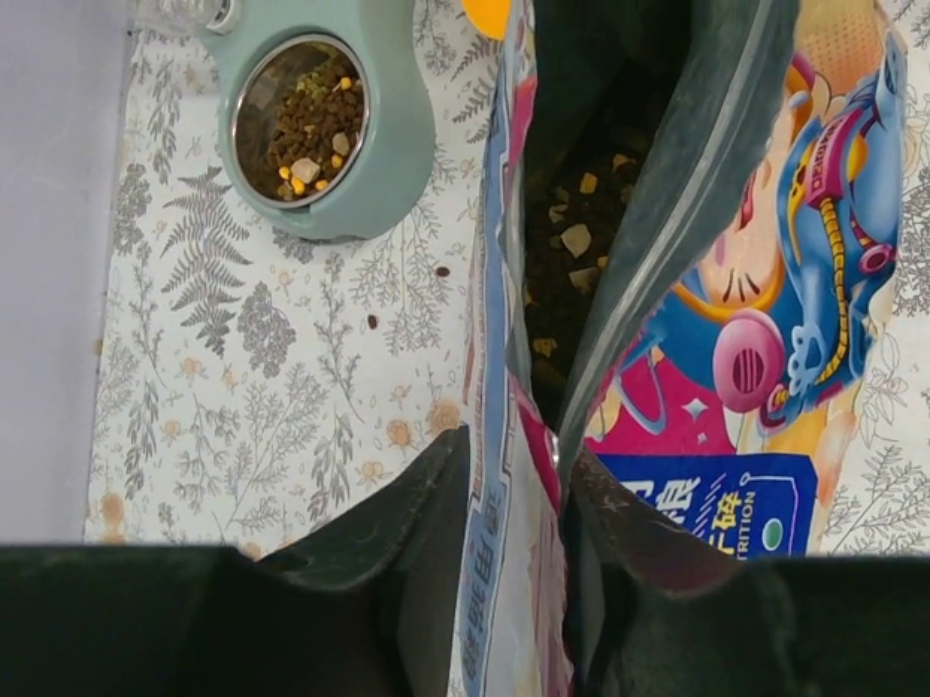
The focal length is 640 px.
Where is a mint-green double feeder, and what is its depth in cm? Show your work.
Position in the image: (270, 38)
Edge pixels: (218, 120), (432, 120)
Span in pixels = 432 - 218 = 214 px
Real span ~ 15.5 cm
Distance from the camera = focal length * real span / span in pixels = 640 * 15.5 / 214 = 46.4 cm
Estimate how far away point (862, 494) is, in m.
0.357
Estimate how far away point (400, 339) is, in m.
0.464
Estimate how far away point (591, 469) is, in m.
0.118
